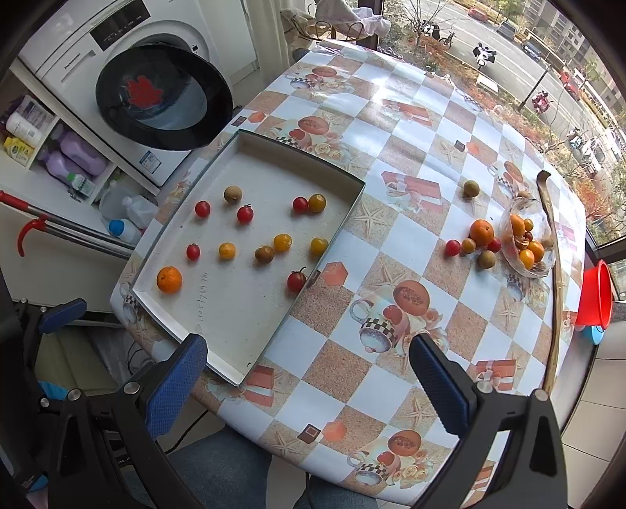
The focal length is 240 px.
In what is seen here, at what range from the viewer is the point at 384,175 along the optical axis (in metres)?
0.317

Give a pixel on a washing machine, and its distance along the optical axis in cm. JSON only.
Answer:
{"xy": [157, 90], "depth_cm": 42.7}

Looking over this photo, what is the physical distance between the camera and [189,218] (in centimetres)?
32.2

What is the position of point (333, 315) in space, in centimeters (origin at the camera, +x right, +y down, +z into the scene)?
(3.2, 5.8, 28.7)

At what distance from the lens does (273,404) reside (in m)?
0.267

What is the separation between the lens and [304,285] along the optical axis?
0.879 ft

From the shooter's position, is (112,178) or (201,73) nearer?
(201,73)

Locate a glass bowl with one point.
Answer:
[526,239]

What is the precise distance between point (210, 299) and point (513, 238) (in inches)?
16.44

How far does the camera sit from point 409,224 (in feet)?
0.990

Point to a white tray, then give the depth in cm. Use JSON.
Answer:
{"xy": [243, 325], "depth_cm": 28.6}

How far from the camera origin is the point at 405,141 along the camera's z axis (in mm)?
326

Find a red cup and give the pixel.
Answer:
(595,294)

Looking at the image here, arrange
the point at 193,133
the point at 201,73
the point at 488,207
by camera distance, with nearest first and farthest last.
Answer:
the point at 488,207 → the point at 201,73 → the point at 193,133

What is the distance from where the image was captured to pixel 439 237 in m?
0.295

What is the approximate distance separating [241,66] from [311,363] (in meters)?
1.509

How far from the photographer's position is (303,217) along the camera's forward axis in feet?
1.013

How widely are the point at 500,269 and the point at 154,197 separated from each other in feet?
4.216

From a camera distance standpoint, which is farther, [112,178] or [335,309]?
[112,178]

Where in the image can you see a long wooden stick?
(556, 282)

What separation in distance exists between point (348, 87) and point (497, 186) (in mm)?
327

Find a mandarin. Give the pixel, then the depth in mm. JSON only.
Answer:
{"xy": [169, 279], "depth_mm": 275}

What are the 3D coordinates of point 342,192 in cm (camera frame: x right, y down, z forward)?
(4.8, -10.1, 31.4)
